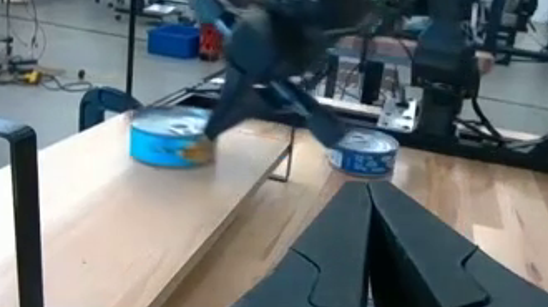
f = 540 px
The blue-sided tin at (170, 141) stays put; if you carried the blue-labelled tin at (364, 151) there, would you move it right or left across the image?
left

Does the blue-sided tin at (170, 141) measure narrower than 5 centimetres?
no

